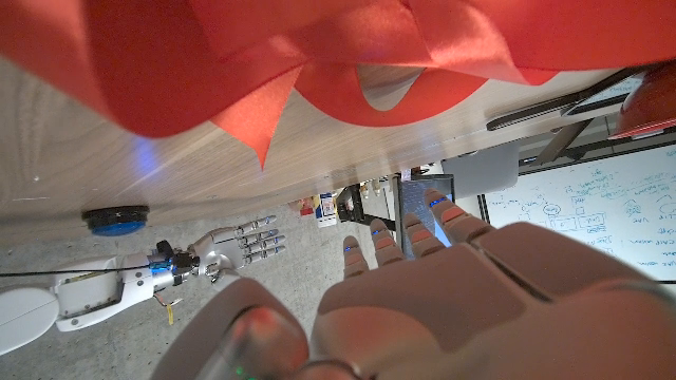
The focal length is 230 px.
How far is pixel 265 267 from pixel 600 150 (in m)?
2.175

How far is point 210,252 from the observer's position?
1.540 feet

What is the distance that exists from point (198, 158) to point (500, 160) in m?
1.765

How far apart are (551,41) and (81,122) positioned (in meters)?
0.241

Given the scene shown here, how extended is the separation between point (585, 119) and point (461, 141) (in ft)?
1.091

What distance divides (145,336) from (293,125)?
2.899 feet

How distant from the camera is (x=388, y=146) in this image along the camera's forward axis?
35.9cm

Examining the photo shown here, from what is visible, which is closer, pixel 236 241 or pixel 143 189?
pixel 143 189

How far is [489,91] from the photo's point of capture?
0.227m

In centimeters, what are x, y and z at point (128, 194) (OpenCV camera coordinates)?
(-28.9, -0.9, 32.1)

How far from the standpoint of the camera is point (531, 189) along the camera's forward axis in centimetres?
172.2

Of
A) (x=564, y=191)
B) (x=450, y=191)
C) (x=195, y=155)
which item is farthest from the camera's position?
(x=564, y=191)

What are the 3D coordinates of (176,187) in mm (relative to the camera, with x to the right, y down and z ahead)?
(-235, -19, 340)

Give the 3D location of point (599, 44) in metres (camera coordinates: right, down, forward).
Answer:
(0.089, -0.050, 0.080)

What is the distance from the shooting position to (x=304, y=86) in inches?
5.05

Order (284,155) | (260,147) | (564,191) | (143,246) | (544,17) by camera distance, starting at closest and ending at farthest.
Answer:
(544,17), (260,147), (284,155), (143,246), (564,191)

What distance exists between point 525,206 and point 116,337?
2324mm

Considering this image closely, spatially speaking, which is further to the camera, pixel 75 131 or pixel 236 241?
pixel 236 241

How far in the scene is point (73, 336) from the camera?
610mm

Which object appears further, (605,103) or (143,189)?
(605,103)

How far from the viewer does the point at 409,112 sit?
0.518 feet

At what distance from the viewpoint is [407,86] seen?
17.9 centimetres

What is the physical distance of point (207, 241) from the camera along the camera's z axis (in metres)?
0.472
